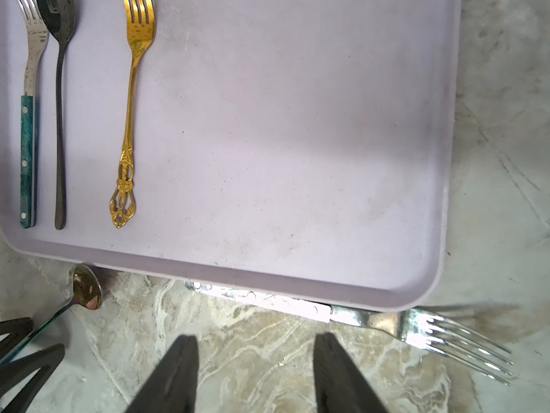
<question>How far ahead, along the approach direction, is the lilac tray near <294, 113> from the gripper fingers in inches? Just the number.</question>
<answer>6.0</answer>
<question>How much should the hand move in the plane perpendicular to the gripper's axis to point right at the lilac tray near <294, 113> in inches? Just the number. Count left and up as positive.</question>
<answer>(-1.0, 1.2)</answer>
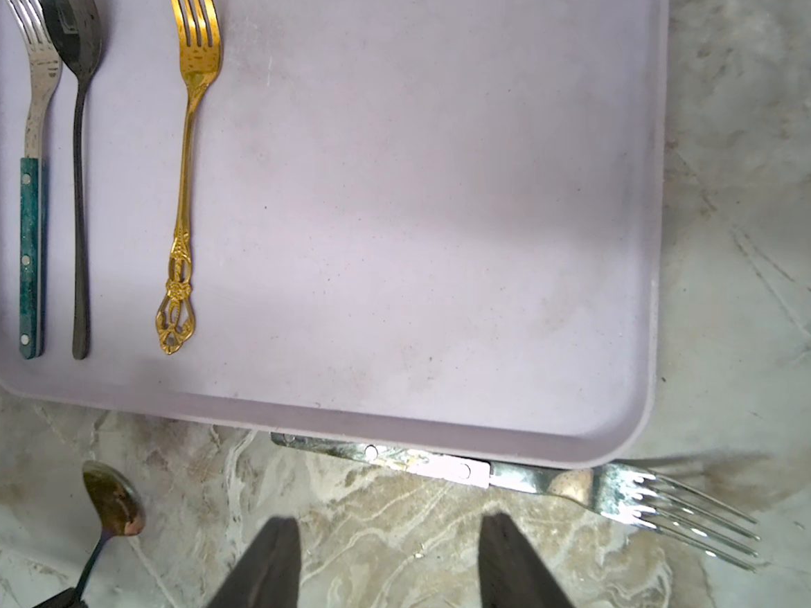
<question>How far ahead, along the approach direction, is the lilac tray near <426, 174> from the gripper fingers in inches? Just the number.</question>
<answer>6.3</answer>
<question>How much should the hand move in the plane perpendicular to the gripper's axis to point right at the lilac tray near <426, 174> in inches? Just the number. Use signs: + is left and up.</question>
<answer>(-0.6, 1.1)</answer>
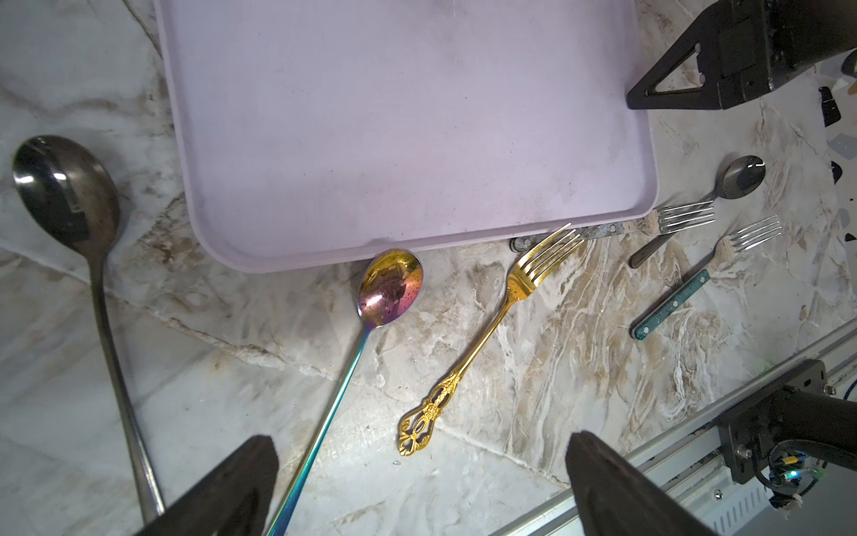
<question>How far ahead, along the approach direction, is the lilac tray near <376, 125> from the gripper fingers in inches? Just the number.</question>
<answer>6.7</answer>
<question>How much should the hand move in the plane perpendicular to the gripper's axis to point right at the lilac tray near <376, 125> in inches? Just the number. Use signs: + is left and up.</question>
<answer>(1.3, 3.2)</answer>
